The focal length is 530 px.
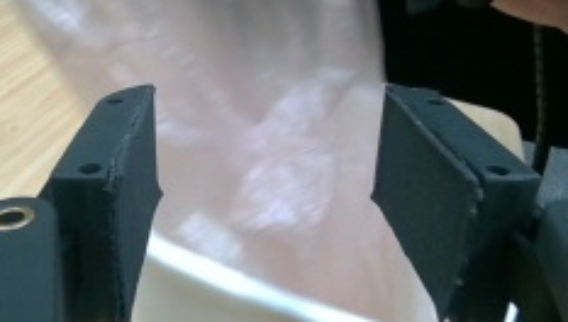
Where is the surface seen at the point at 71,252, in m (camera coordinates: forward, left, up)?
(0.076, 0.031, -0.013)

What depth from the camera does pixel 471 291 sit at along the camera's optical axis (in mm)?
85

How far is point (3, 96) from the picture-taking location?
0.446 m

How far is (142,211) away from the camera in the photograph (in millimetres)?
96

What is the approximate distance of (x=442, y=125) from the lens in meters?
0.093

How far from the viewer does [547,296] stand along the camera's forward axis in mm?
74

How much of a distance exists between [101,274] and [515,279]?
6.1 cm

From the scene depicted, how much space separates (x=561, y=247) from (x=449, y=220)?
0.017 m

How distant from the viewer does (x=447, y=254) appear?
0.086 m

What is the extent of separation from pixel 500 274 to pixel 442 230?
1.0cm

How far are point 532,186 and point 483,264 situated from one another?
1.4 cm

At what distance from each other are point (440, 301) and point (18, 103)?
17.45 inches

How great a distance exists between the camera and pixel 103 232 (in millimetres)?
78

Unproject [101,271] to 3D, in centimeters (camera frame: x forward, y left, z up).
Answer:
(8.0, 2.8, -1.7)

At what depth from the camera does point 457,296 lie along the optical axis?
85 millimetres

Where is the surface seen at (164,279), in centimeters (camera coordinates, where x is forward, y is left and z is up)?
(15.7, 3.6, -3.5)

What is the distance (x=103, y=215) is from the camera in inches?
3.01
